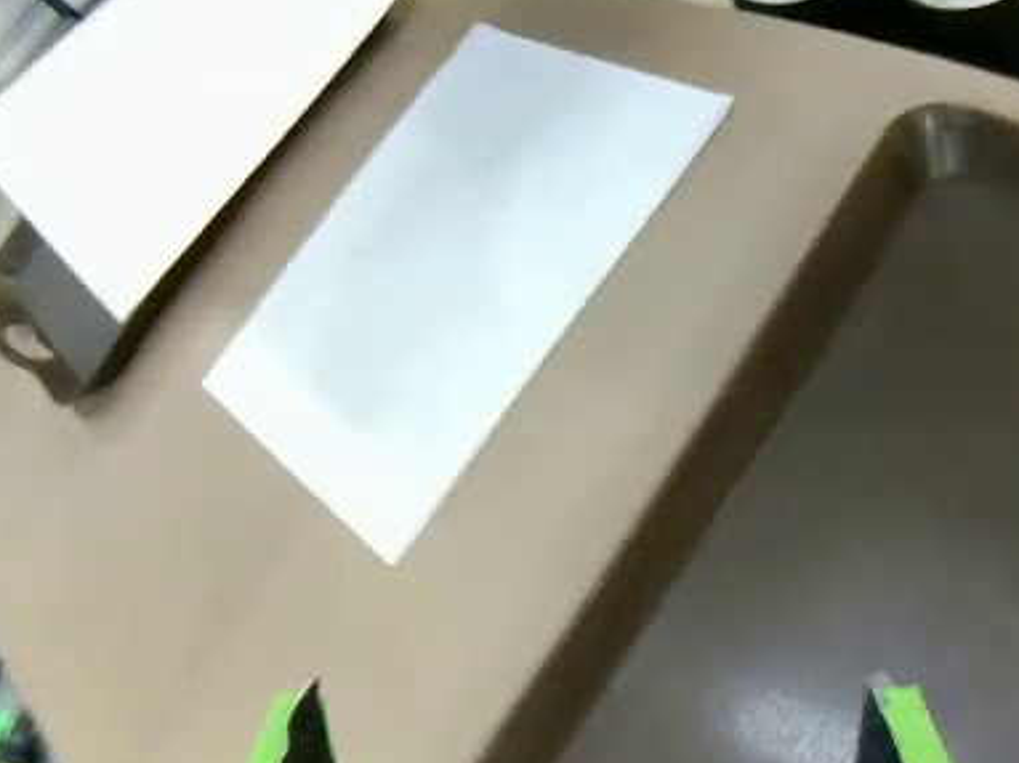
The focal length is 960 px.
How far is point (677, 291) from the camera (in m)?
0.45
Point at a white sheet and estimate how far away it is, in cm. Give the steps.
Pixel: (400, 336)
Edges: (296, 477), (601, 62)
Size in pixels = √((601 − 296)² + (477 − 62)²) = 515 px
Real size ≈ 29.7 cm
Distance from the camera = focal length × real size / size in pixels = 960 × 29.7 / 515 = 55.4 cm
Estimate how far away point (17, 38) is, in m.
3.32
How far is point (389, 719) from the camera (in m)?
0.42
